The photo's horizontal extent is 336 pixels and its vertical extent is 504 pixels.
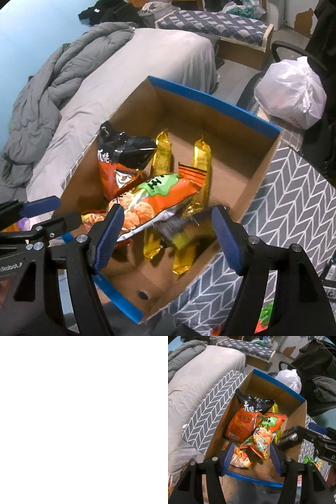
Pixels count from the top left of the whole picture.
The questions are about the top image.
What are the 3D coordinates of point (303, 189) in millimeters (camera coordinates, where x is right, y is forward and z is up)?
(244, 209, -38)

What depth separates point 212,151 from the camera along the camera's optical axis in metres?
0.280

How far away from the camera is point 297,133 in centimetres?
39.7

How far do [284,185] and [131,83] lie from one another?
2.748 ft

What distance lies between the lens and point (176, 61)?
751mm

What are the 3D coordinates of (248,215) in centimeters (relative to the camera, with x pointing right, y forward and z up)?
(13.2, 23.2, -7.7)

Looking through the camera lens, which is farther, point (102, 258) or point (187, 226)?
point (187, 226)

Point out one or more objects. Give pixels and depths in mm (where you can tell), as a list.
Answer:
- black-and-yellow noodle pack (176, 230): 211 mm
- grey herringbone cloth (303, 207)
- white bag (290, 96): 336 mm

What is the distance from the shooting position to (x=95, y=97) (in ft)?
2.751

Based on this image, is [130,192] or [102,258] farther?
[130,192]

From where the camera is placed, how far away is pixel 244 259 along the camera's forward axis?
2.46 inches

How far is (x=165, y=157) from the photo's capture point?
26.7 centimetres

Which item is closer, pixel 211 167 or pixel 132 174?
pixel 132 174

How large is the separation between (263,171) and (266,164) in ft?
0.052

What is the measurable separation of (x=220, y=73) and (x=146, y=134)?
1231mm

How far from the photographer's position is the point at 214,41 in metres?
0.954

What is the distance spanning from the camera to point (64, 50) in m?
0.858

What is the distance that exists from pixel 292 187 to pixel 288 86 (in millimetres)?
332
